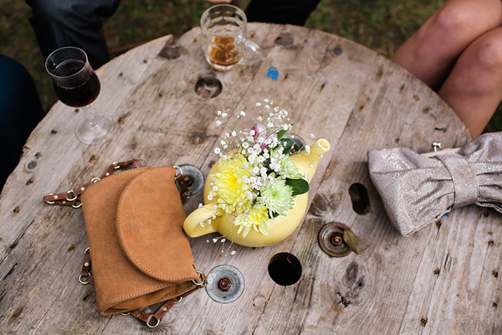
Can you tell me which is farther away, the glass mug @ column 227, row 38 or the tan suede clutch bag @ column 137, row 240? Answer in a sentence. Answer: The glass mug lies farther out.
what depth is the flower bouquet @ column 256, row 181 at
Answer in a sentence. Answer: It's roughly 65.2 centimeters from the lens.
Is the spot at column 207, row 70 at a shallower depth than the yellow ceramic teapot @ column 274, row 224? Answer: no
